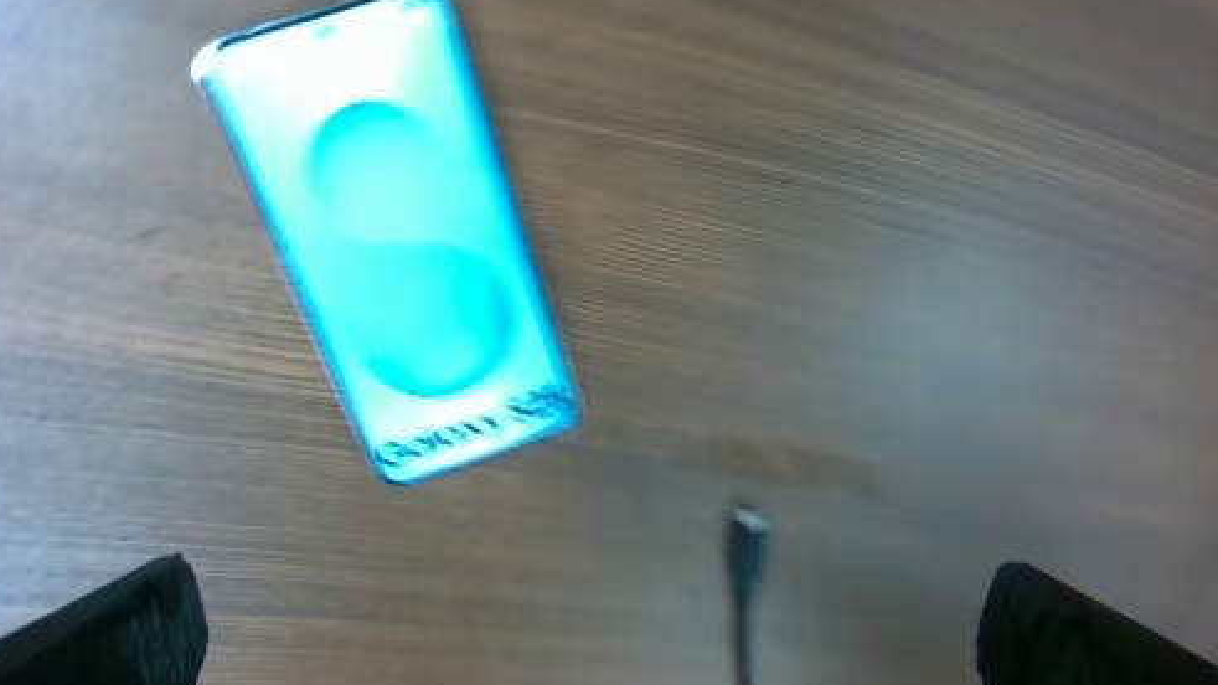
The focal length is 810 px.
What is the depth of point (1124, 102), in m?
0.299
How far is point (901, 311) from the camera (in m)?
0.301
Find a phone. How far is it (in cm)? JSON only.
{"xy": [341, 93], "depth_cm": 23.2}
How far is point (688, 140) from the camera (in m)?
0.265
